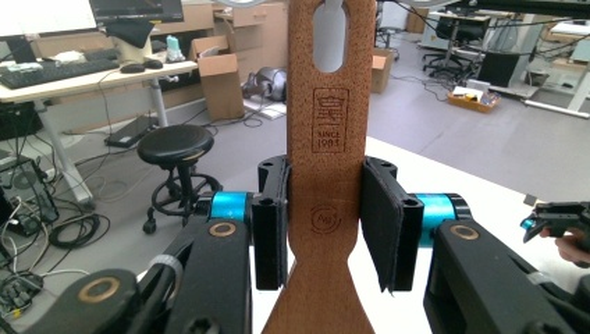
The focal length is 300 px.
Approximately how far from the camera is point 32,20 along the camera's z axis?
49.47 inches

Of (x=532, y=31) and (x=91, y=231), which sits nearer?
(x=91, y=231)

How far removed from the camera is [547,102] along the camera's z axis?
3.014 meters

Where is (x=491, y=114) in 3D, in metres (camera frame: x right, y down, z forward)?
(1.796, -0.477, 2.739)

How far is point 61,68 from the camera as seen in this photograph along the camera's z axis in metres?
1.338

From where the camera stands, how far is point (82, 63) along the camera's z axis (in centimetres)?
141.0

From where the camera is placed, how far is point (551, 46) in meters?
3.416

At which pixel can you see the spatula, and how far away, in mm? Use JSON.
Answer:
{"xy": [327, 173], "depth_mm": 96}

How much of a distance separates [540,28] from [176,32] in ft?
11.651

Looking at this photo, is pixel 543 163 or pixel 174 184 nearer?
pixel 174 184

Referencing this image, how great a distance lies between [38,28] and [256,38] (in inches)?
73.42

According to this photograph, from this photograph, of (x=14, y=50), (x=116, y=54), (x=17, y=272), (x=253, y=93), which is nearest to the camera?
(x=17, y=272)

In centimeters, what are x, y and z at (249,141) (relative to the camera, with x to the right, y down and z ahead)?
(-32.7, -18.6, 217.7)

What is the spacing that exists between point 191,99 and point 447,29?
315.6cm

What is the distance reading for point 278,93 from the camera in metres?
2.643

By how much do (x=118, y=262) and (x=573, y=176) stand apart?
262.7cm

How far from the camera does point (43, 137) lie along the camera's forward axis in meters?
2.128

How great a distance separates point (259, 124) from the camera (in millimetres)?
2417
